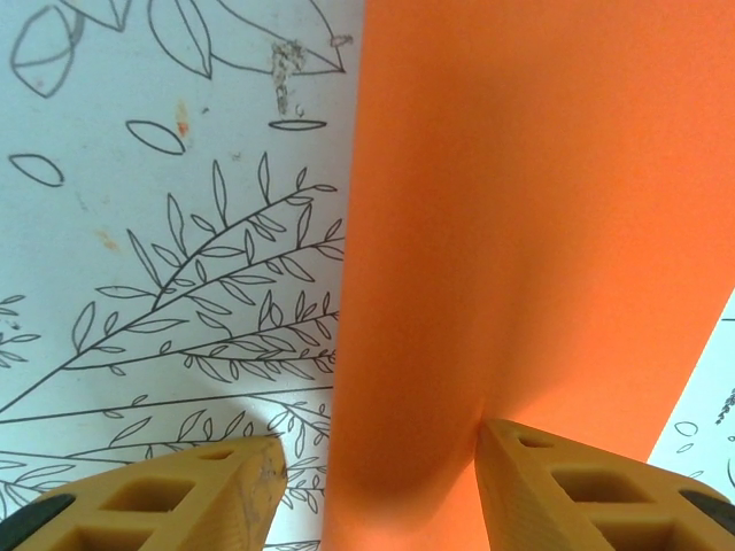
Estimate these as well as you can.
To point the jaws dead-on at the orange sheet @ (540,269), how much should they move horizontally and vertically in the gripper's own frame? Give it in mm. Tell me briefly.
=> It's 30 mm right and 38 mm up.
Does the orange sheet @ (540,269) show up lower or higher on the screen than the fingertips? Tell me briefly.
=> The orange sheet @ (540,269) is higher in the picture.
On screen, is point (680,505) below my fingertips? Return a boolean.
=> True.
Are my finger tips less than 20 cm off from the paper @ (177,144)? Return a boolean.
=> true
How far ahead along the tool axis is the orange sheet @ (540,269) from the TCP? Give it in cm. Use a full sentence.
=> Counting only the direction the gripper points, the orange sheet @ (540,269) is ahead of the jaw tips by 0.5 cm.
